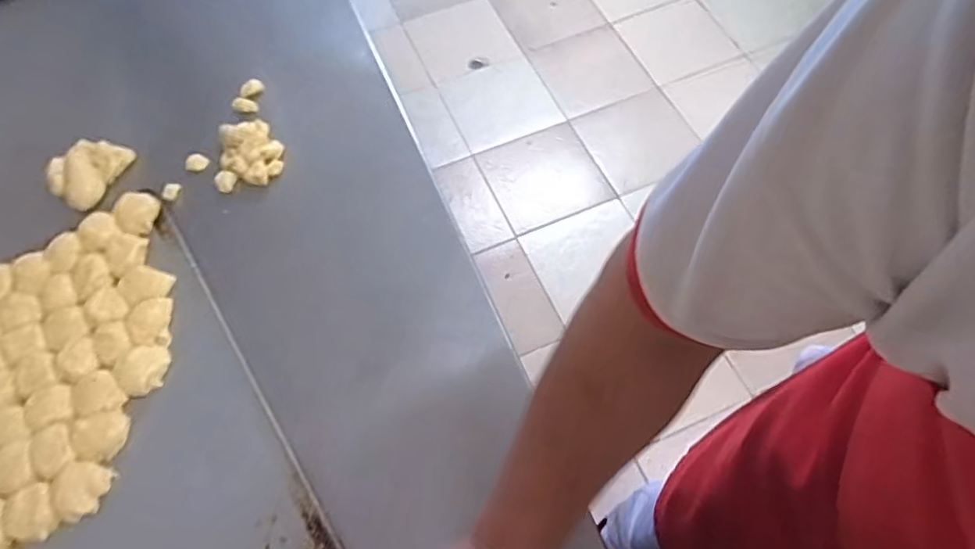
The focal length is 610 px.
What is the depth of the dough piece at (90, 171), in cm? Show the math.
Endpoints: (122, 145), (70, 207)
Actual size: about 8.7 cm
Size in pixels = sqrt((122 - 70)^2 + (207 - 145)^2) = 81 px
Depth = focal length * actual size / size in pixels = 610 * 8.7 / 81 = 65.5 cm
